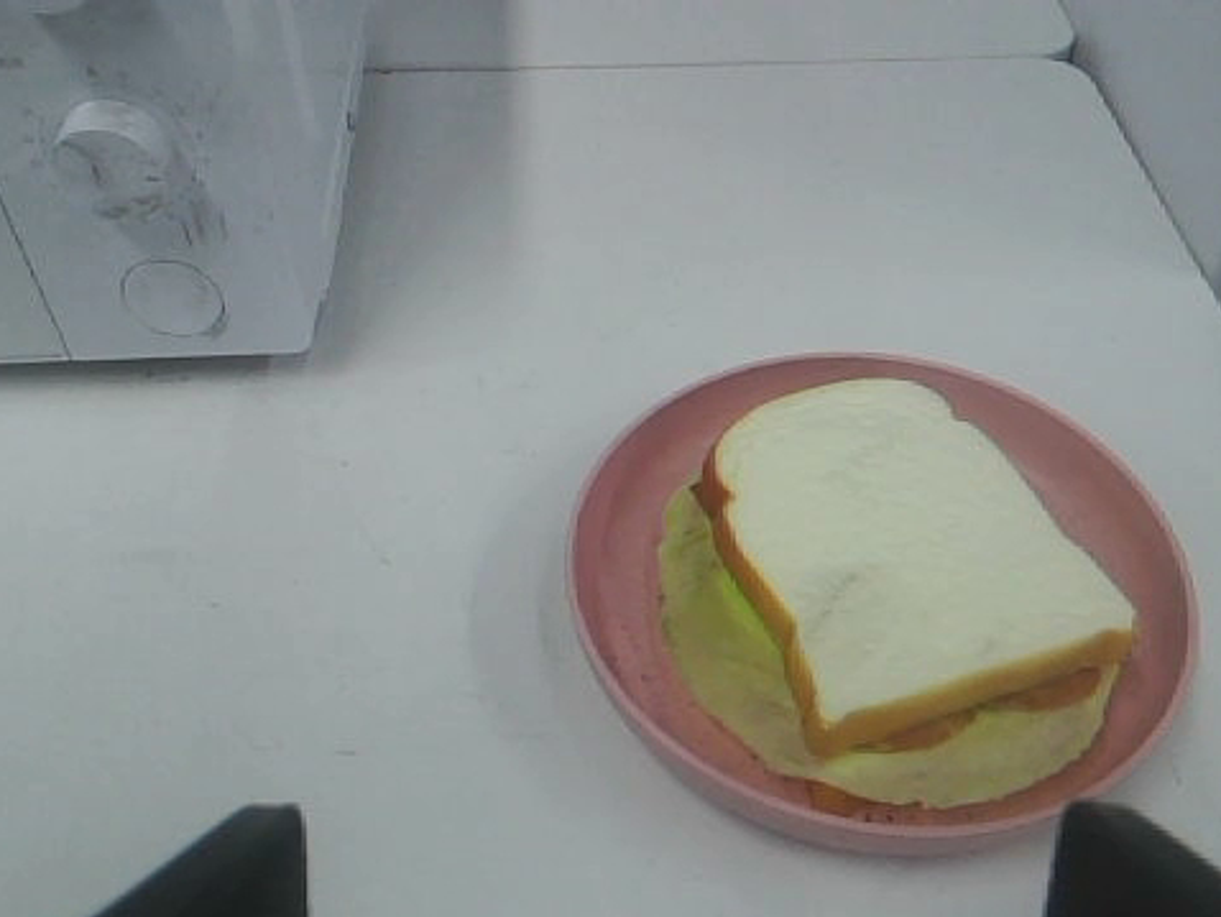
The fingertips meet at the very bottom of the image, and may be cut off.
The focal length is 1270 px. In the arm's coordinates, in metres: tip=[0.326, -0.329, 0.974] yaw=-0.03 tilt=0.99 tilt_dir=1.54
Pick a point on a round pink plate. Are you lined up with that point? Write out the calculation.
Round pink plate: at (634, 616)
Where the gripper would land if lowered vertically: below the picture
Error right in the picture ≈ -0.006 m
Error up in the picture ≈ 0.198 m
Picture right, in the arm's axes = (cos(yaw), sin(yaw)) = (cos(-0.03), sin(-0.03)) = (1.000, -0.030)
Picture up, in the arm's axes = (-sin(yaw), cos(yaw)) = (0.030, 1.000)
Move = error right * picture right + error up * picture up = -0.006 * (1.000, -0.030) + 0.198 * (0.030, 1.000) = (0.000, 0.198) m
Goal = tip + move = (0.326, -0.329) + (0.000, 0.198) = (0.326, -0.131) m
Distance to move = sqrt(0.000^2 + 0.198^2) = 0.198 m
Lined up (within 0.02 m)? 0.198 >= 0.02, so no
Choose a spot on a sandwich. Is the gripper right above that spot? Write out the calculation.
Sandwich: at (913, 565)
Where the gripper would land if lowered vertically: below the picture
Error right in the picture ≈ 0.082 m
Error up in the picture ≈ 0.192 m
Picture right, in the arm's axes = (cos(yaw), sin(yaw)) = (cos(-0.03), sin(-0.03)) = (1.000, -0.030)
Picture up, in the arm's axes = (-sin(yaw), cos(yaw)) = (0.030, 1.000)
Move = error right * picture right + error up * picture up = 0.082 * (1.000, -0.030) + 0.192 * (0.030, 1.000) = (0.088, 0.190) m
Goal = tip + move = (0.326, -0.329) + (0.088, 0.190) = (0.414, -0.139) m
Distance to move = sqrt(0.088^2 + 0.190^2) = 0.209 m
Lined up (within 0.02 m)? 0.209 >= 0.02, so no
